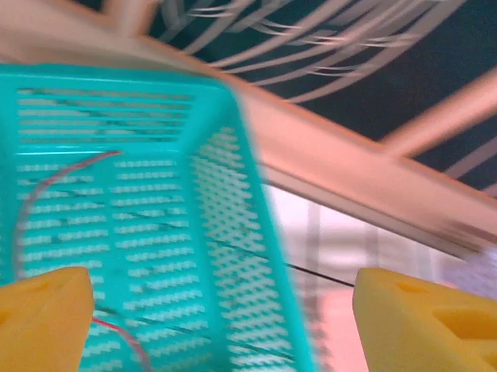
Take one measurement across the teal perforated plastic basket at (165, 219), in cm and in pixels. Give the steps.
True span: about 24.9 cm
Edges: (127, 328), (145, 71)
Apparent span = sqrt((145 - 127)^2 + (328 - 71)^2) = 258 px
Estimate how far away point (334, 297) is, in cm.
46.9
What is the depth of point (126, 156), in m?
0.44
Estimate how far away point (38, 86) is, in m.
0.34
